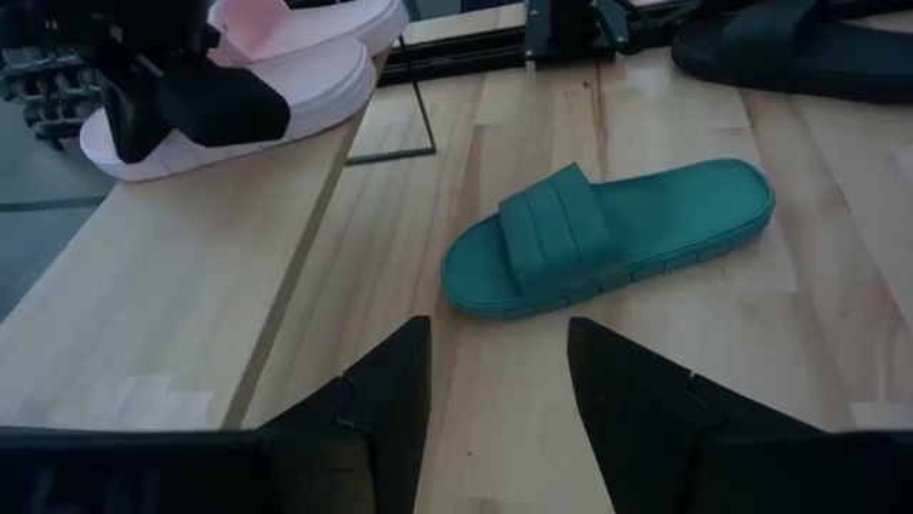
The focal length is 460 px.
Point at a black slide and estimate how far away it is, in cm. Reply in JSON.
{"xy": [775, 49], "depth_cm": 43.2}
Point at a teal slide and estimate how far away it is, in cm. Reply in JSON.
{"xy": [578, 237], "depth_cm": 33.1}
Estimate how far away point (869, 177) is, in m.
0.37
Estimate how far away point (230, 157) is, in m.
0.33
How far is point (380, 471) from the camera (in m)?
0.06
